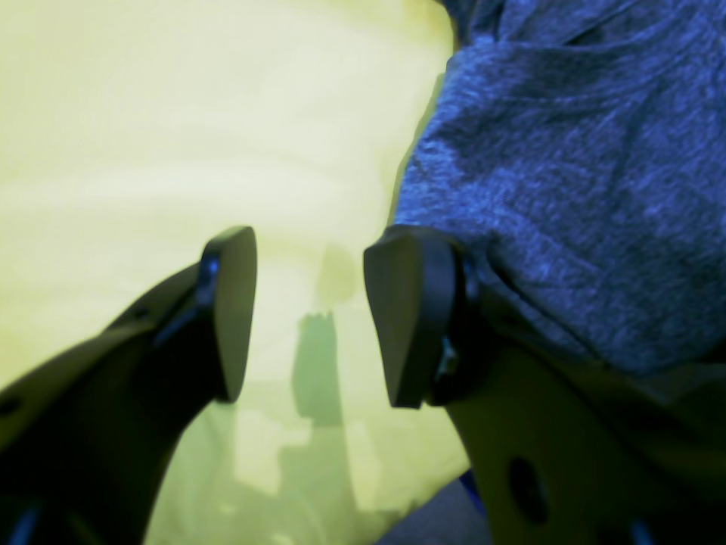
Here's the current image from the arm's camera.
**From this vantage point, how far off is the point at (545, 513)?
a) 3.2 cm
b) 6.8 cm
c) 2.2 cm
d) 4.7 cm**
b

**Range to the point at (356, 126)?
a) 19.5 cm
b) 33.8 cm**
a

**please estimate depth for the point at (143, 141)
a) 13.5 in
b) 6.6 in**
b

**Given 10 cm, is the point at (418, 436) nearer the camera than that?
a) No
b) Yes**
a

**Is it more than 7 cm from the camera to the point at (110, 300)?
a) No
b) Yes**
b

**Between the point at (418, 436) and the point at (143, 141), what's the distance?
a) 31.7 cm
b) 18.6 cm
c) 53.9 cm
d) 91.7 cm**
b

